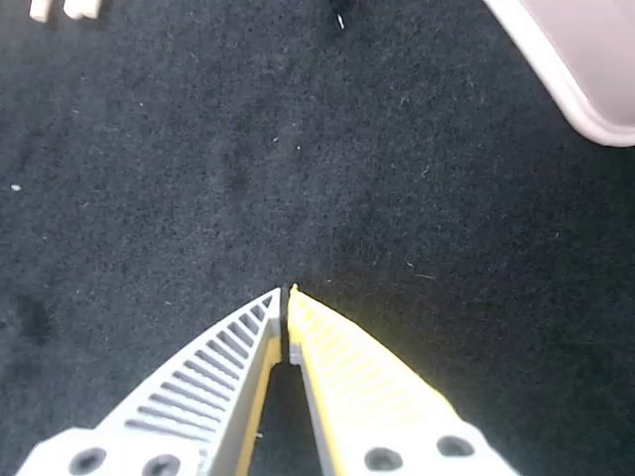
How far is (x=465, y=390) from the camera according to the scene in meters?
0.135

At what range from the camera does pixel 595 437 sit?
134mm

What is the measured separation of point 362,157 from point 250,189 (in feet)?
0.119

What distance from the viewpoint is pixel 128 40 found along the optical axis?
0.143 m

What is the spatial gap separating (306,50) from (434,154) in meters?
0.052

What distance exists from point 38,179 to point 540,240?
156 millimetres

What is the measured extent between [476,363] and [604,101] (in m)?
0.090

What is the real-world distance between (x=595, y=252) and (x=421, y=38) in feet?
0.281

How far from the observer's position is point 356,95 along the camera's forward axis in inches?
5.60

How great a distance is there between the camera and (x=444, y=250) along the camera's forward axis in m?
0.139

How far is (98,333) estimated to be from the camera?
0.137 m

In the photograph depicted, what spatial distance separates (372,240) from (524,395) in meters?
0.064

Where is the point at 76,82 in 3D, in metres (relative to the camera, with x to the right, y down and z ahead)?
(-0.072, -0.047, 0.142)

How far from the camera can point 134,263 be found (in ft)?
0.454

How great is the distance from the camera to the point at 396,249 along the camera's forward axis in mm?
139

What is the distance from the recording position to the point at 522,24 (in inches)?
5.61

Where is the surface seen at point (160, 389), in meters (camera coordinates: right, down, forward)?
(-0.028, 0.030, 0.088)

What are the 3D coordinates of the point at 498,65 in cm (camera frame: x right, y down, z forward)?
(6.1, -5.3, 14.3)
